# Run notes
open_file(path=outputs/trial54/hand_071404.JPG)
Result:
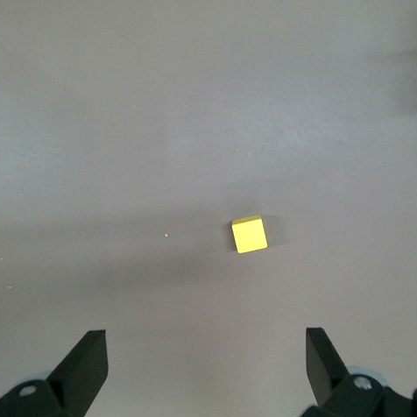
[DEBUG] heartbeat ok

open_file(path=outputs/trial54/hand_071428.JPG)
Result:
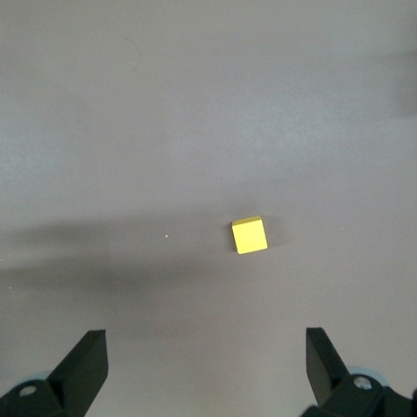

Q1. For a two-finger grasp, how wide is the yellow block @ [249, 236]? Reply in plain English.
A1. I'd put it at 53 mm.

